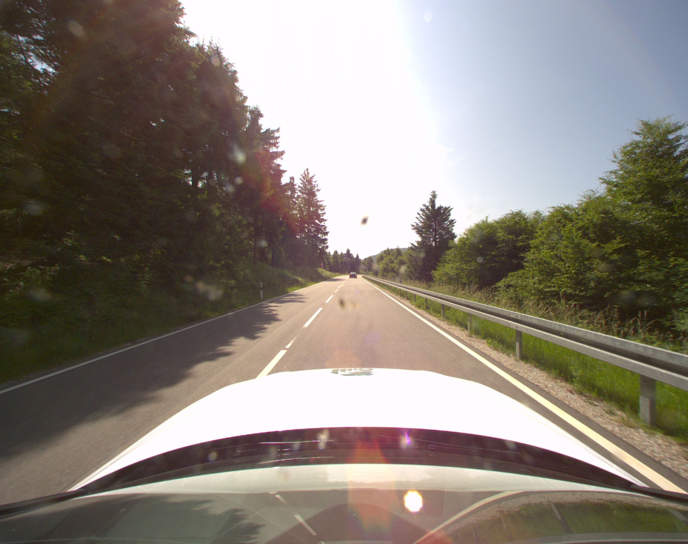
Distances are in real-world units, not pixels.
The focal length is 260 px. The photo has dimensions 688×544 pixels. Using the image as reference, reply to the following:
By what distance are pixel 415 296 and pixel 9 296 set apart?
13.3m

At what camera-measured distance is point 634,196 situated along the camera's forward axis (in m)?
10.0

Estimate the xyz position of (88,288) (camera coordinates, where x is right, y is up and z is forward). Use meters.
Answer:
(-7.95, -0.55, 7.85)

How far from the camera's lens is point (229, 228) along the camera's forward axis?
15.3 meters

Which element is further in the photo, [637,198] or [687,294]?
[637,198]

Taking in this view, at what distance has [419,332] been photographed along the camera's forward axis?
6348 millimetres

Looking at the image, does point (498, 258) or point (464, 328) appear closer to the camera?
point (464, 328)

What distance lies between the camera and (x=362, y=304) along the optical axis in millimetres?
11665

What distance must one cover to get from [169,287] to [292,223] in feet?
107

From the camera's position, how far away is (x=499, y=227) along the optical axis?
20627 millimetres

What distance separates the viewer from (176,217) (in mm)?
10909

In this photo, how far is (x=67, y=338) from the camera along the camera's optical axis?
227 inches

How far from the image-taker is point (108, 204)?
8129mm

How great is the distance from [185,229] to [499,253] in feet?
63.1

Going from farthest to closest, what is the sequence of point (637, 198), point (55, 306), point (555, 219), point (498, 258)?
1. point (498, 258)
2. point (555, 219)
3. point (637, 198)
4. point (55, 306)

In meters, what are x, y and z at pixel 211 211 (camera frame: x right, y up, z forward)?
(-6.61, 2.80, 12.40)

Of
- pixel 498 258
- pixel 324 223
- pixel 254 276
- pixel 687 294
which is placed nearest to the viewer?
pixel 687 294

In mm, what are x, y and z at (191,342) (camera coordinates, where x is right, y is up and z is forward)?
(-3614, -1630, 5899)

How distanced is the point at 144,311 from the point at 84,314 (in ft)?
6.02

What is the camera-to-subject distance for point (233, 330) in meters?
6.94

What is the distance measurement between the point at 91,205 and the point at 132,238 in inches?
64.1

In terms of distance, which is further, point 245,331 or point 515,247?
point 515,247

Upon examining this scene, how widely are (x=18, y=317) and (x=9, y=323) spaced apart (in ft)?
0.63
